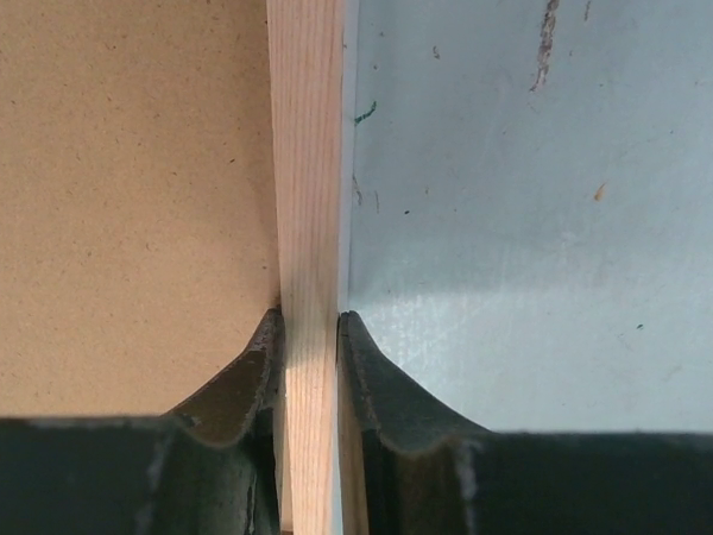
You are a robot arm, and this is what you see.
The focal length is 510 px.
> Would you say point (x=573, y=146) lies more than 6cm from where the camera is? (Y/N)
Y.
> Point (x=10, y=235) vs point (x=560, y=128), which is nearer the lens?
It looks like point (x=560, y=128) is nearer.
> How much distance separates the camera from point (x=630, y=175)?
Roughly 12.4cm from the viewpoint.
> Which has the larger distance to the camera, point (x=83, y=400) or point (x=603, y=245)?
The more distant is point (x=83, y=400).
